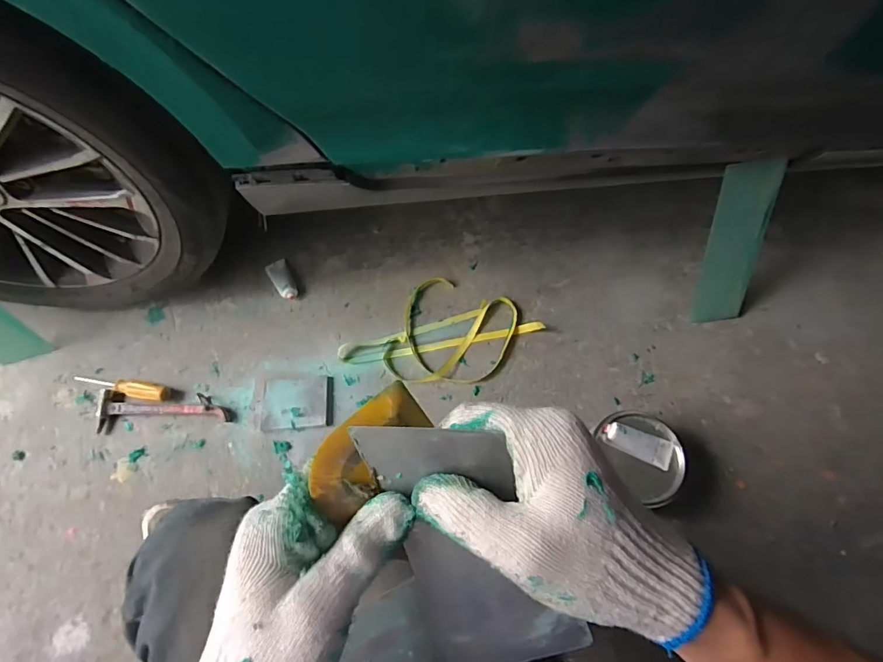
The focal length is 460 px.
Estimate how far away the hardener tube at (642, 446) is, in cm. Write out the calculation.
Endpoints: (602, 428), (672, 460)
True span: about 12.2 cm
Span in pixels = sqrt((672 - 602)^2 + (460 - 428)^2) = 77 px
Distance from the camera = focal length * true span / span in pixels = 460 * 12.2 / 77 = 72.9 cm
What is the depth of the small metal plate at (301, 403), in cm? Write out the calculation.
Endpoints: (261, 403), (332, 403)
True span: about 13.1 cm
Span in pixels = 332 - 261 = 71 px
Distance from the camera = focal length * true span / span in pixels = 460 * 13.1 / 71 = 84.9 cm
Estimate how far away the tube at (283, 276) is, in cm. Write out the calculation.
Endpoints: (274, 262), (292, 300)
True span: about 8.8 cm
Span in pixels = sqrt((292 - 274)^2 + (300 - 262)^2) = 42 px
Distance from the camera = focal length * true span / span in pixels = 460 * 8.8 / 42 = 96.4 cm
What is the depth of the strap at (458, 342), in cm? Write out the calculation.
Endpoints: (338, 356), (545, 326)
True span: about 41.5 cm
Span in pixels = sqrt((545 - 338)^2 + (356 - 326)^2) = 209 px
Distance from the camera = focal length * true span / span in pixels = 460 * 41.5 / 209 = 91.3 cm
